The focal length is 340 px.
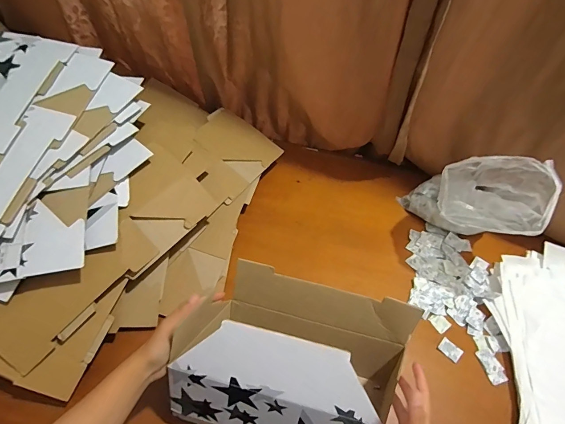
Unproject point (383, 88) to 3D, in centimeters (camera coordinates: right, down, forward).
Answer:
(19.4, -23.5, 67.8)

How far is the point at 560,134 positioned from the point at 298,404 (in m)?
0.595

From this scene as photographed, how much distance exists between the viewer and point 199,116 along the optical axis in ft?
2.670

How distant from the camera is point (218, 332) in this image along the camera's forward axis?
40.6cm

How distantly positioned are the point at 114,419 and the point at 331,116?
26.10 inches

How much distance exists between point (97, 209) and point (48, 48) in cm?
34.7

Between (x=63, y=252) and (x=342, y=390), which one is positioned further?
(x=63, y=252)

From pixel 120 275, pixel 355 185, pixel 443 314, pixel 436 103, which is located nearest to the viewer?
pixel 120 275

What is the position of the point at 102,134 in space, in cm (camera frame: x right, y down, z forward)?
(-31.1, -13.1, 59.9)

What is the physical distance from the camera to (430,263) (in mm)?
695

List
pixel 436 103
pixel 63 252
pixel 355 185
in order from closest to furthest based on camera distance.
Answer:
pixel 63 252 → pixel 436 103 → pixel 355 185

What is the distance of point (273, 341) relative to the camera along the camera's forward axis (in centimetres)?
39.7

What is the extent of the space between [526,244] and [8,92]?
39.96 inches

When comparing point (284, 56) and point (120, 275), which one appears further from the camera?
point (284, 56)

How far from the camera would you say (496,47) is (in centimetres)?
58.2

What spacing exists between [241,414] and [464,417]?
36.8 cm

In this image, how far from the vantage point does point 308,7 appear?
0.592 metres

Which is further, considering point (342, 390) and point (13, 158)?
point (13, 158)

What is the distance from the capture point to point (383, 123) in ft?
2.383

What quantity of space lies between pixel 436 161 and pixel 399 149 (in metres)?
0.092

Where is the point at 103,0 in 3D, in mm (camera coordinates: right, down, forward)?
(-363, -427, 724)

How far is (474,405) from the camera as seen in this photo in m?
0.543

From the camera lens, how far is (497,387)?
55.5 cm
